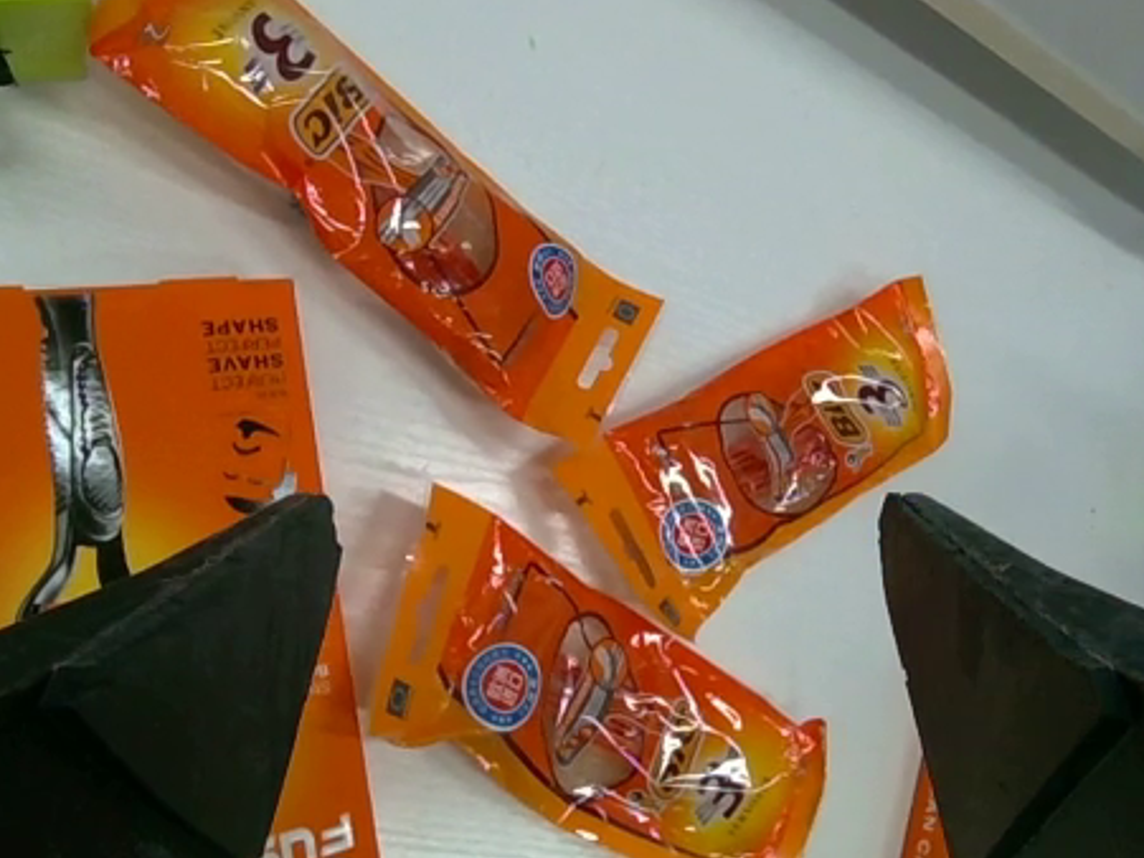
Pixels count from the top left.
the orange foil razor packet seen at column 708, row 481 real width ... 0.069 m
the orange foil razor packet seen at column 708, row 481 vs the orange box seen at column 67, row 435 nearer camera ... The orange box
